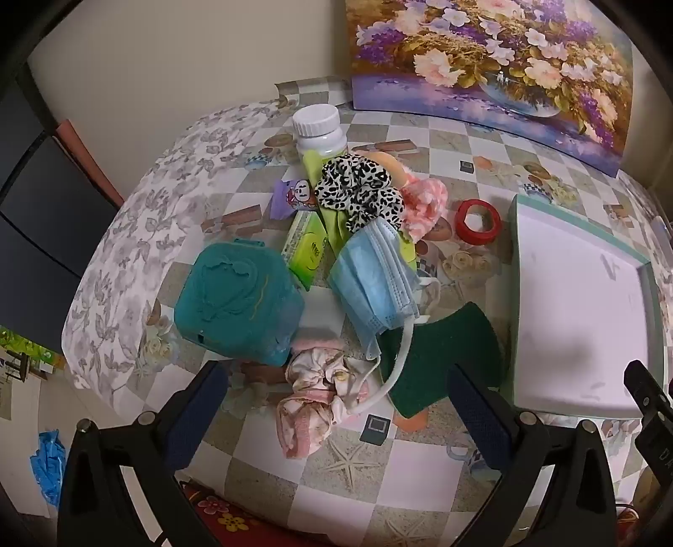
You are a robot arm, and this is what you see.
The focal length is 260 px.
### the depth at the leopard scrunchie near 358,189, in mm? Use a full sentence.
The z-distance from the camera to the leopard scrunchie near 358,189 is 224 mm.

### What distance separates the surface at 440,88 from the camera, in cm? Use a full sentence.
Measured from the camera, the surface at 440,88 is 31.7 cm away.

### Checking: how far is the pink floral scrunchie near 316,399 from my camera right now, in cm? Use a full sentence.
In camera coordinates, the pink floral scrunchie near 316,399 has a depth of 18.4 cm.

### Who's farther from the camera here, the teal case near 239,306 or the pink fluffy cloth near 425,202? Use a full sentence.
Comparing the teal case near 239,306 with the pink fluffy cloth near 425,202, the object at greater depth is the pink fluffy cloth.

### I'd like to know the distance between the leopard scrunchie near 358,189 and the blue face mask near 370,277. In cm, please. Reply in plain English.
Straight-line distance, the leopard scrunchie near 358,189 to the blue face mask near 370,277: 8.7 cm.

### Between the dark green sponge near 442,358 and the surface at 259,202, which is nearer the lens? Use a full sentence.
When the surface at 259,202 and the dark green sponge near 442,358 are compared by distance to the camera, the closer is the dark green sponge near 442,358.

